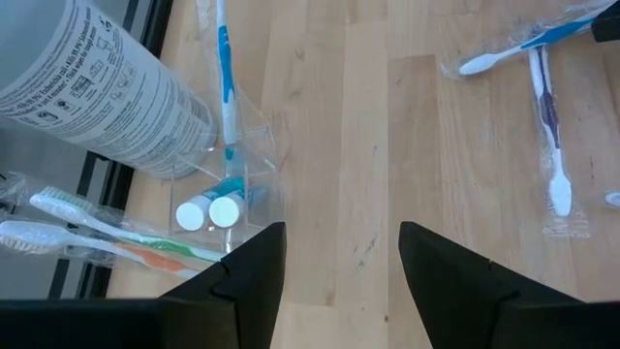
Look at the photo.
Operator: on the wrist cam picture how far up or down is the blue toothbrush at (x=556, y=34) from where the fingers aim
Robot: Shift 8.2 centimetres up to line up.
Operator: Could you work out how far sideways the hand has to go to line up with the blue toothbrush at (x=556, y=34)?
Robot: My estimate is 21.2 centimetres to the right.
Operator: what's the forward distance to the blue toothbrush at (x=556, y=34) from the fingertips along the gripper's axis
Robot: 21.6 centimetres ahead.
